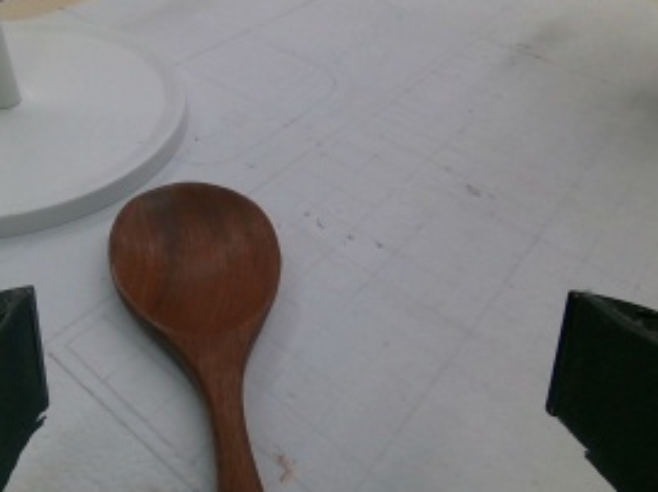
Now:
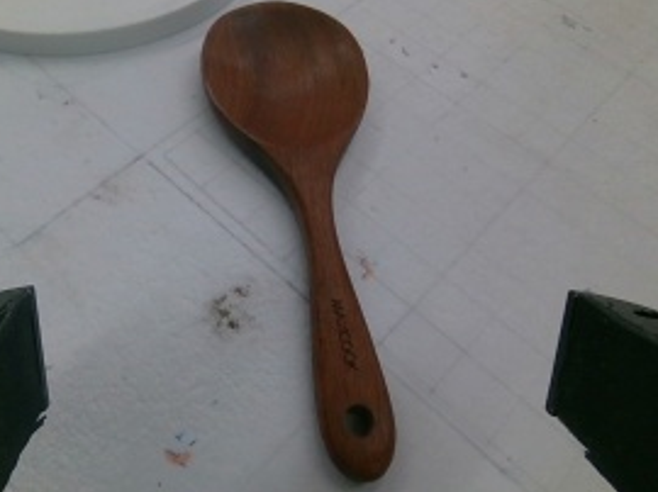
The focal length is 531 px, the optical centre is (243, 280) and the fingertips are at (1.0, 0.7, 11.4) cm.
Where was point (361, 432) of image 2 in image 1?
out of view
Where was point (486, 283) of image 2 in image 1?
[417, 477]
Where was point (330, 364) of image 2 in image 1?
out of view
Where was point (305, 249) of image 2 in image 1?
[214, 451]
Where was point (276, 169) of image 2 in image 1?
[183, 359]
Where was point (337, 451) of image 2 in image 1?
out of view
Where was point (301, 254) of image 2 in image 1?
[210, 456]
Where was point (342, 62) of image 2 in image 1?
[254, 239]
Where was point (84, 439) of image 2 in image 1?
out of view
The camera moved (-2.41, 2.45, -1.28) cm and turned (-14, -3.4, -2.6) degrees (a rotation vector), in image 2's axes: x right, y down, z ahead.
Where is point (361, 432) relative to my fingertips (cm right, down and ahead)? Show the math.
Match in image 1: out of view, so can't triangulate
Estimated depth: about 16.8 cm
Right of the camera = (x - centre x) * depth / focal length = (361 - 243) * 16.8 / 531 = 3.7 cm
Down from the camera = (y - centre y) * depth / focal length = (432 - 280) * 16.8 / 531 = 4.8 cm
Offset = (right, down, depth) - fingertips = (3.7, 4.8, 16.8) - (1.0, 0.7, 11.4) = (2.7, 4.1, 5.4) cm
Would the fingertips close on that exact spot? no
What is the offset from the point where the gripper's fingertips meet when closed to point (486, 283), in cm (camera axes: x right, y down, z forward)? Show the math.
Match in image 1: (417, 477)
Lens distortion: small
With the camera's turn undone = (417, 477) rotated by (14, 3.4, 2.6) degrees = (435, 350)
Parallax in y = 350 - 283 = 67 px
Pixels from centre = 350 - 280 = 70 px
Depth = (focal length * move down - pixels from centre * move ahead) / parallax = (531 * 2.45 - 70 * (-1.28)) / 67 = (1300.95 - (-89.6)) / 67 = 1390.55 / 67 = 20.8 cm
Right of the camera = (x - centre x) * depth / focal length = (486 - 243) * 20.8 / 531 = 9.5 cm
Down from the camera = (y - centre y) * depth / focal length = (283 - 280) * 20.8 / 531 = 0.1 cm
Offset = (right, down, depth) - fingertips = (9.5, 0.1, 20.8) - (1.0, 0.7, 11.4) = (8.5, -0.6, 9.4) cm
Would the fingertips close on that exact spot? no
